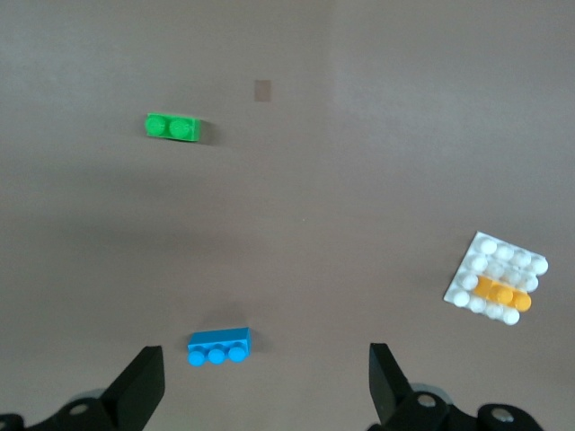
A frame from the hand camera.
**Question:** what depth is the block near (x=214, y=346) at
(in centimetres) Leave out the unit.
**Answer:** 54.4

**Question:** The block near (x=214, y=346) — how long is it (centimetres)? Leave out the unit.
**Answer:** 9.7

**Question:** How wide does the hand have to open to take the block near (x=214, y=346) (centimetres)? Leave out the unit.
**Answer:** 5.4

